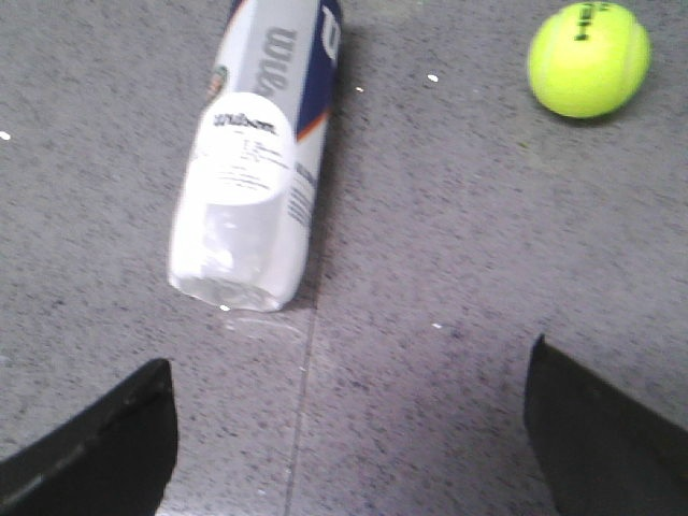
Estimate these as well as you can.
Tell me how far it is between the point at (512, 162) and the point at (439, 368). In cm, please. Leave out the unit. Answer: 14.0
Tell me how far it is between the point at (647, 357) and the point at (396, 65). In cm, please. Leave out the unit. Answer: 24.7
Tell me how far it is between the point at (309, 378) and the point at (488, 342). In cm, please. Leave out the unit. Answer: 10.3
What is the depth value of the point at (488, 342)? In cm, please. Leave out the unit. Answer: 29.5
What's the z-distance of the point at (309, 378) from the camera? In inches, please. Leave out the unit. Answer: 11.8
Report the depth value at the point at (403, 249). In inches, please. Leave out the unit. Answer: 12.8
